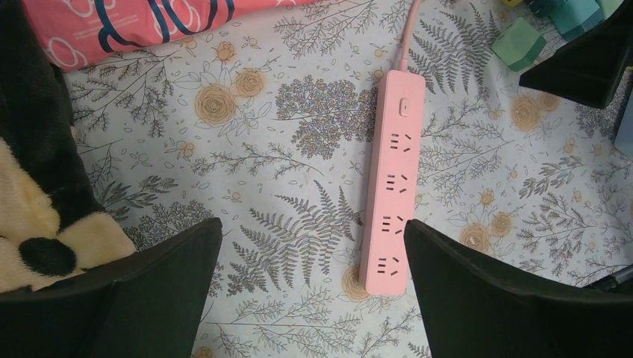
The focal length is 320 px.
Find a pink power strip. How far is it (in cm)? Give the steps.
Position in the image: (390, 209)
Endpoints: (382, 294), (402, 71)
Apparent span = sqrt((402 - 382)^2 + (294 - 71)^2) = 224 px
Real span ≈ 22.8 cm
Distance = focal length * real span / apparent span = 320 * 22.8 / 224 = 32.6 cm
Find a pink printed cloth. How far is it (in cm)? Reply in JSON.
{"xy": [86, 29], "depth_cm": 25.4}
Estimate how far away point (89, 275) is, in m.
0.08
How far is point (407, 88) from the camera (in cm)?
33.1
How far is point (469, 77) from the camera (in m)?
0.38
